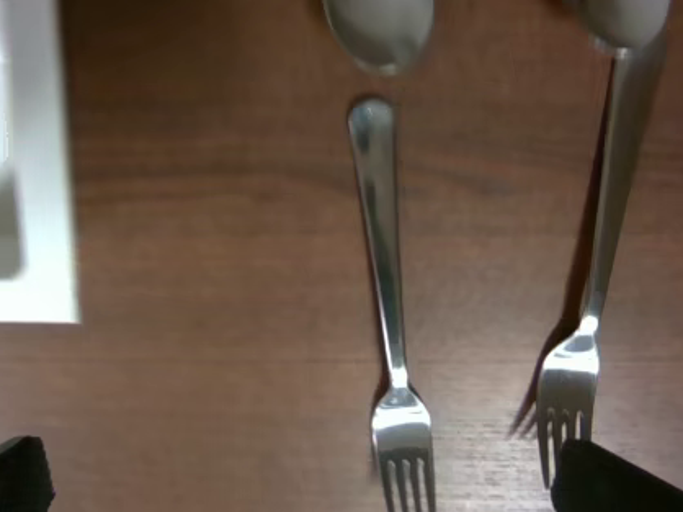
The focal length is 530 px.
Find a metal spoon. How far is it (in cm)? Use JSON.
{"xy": [378, 8], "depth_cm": 20.6}
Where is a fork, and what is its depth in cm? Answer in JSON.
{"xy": [567, 385], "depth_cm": 23.6}
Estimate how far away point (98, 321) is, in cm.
24.0
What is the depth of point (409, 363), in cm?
23.9
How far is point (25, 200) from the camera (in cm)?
17.7
